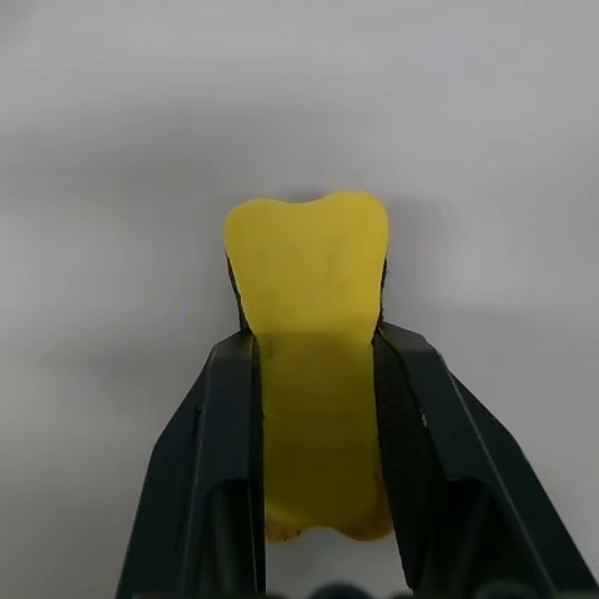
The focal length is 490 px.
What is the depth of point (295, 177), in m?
0.135
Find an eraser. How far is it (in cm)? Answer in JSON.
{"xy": [308, 325], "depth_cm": 9.2}
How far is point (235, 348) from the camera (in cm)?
8.5
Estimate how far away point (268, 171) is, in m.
0.137
